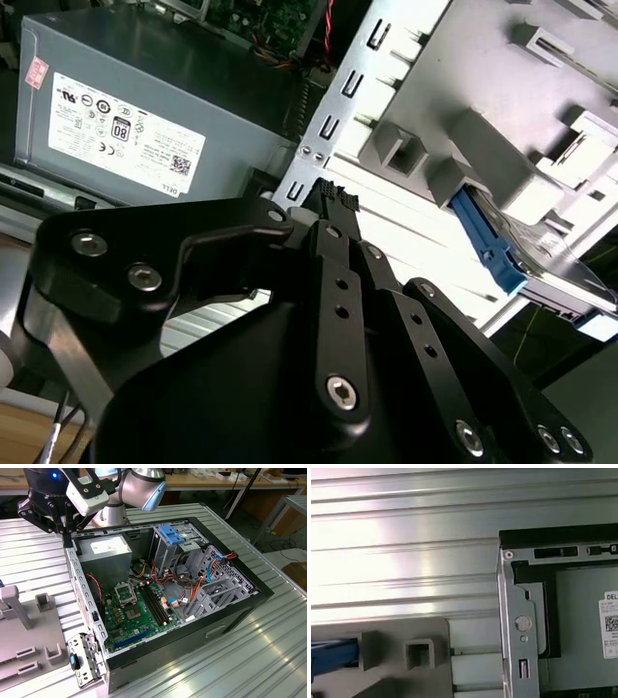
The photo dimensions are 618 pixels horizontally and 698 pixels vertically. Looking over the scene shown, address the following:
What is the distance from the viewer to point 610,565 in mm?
210

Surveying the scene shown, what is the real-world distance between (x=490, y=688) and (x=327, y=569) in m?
0.224

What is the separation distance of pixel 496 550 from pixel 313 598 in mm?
209

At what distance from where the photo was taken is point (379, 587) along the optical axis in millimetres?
387

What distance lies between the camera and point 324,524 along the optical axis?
39.8 cm

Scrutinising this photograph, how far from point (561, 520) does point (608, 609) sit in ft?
0.611

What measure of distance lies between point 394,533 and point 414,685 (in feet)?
0.554

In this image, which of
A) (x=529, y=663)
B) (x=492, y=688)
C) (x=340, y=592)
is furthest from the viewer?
(x=340, y=592)

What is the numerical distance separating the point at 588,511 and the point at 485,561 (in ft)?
0.419

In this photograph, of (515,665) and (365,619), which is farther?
(365,619)

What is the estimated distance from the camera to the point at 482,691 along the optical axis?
368 mm

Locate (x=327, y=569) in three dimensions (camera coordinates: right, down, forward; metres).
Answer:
(-0.151, -0.014, 0.394)

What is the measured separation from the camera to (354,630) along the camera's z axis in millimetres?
383

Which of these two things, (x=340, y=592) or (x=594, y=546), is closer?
(x=594, y=546)

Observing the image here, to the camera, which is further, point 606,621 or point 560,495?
point 560,495

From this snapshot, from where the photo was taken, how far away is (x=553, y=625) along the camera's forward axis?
201 mm

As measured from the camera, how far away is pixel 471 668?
1.216 ft

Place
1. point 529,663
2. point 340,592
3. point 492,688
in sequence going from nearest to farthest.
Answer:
point 529,663 → point 492,688 → point 340,592

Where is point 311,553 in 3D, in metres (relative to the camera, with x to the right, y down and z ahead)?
(-0.170, -0.033, 0.397)

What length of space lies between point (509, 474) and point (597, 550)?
21.0 centimetres

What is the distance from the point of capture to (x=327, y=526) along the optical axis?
397 millimetres

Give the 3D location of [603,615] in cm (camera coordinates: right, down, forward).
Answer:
(8.9, 2.1, 20.9)

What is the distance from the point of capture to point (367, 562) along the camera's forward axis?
39.0 cm
